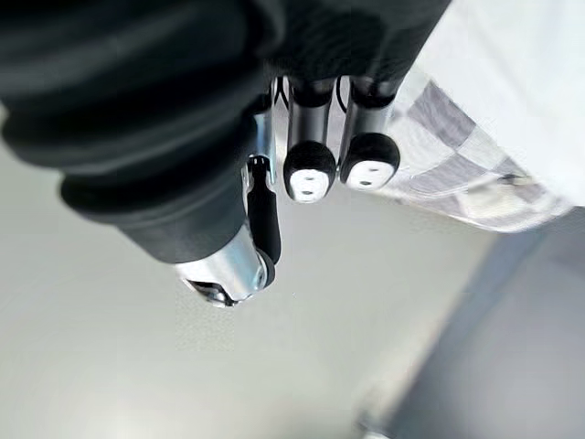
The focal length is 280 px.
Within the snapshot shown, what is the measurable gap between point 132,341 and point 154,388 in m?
0.151

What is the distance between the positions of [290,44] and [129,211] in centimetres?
5.3

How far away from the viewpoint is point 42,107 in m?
0.046

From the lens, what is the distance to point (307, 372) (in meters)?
0.888

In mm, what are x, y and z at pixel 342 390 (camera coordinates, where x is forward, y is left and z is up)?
(966, -200, -564)

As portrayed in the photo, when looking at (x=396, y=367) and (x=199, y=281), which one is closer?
(x=199, y=281)

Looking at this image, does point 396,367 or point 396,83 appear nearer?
point 396,83

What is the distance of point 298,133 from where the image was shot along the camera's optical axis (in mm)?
122

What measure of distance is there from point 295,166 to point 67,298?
703 millimetres

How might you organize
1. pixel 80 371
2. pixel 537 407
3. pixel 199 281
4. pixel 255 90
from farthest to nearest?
1. pixel 537 407
2. pixel 80 371
3. pixel 199 281
4. pixel 255 90

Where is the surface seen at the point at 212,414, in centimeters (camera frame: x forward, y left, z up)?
(79.2, 20.9, -53.1)

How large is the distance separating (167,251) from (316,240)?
74.2 centimetres

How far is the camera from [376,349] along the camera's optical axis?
99.8 centimetres

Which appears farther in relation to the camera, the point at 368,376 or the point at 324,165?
the point at 368,376

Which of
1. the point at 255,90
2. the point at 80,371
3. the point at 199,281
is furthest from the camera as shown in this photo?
the point at 80,371

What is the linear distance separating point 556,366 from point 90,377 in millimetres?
1507

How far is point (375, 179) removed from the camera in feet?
0.395

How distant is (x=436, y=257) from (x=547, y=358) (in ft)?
1.866

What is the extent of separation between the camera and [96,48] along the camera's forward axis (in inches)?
1.57

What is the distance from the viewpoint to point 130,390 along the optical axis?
0.700 m

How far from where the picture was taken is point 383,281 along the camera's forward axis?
37.20 inches

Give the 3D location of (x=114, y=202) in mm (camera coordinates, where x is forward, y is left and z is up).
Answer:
(60, 37, 6)

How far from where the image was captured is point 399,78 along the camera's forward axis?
0.088 m
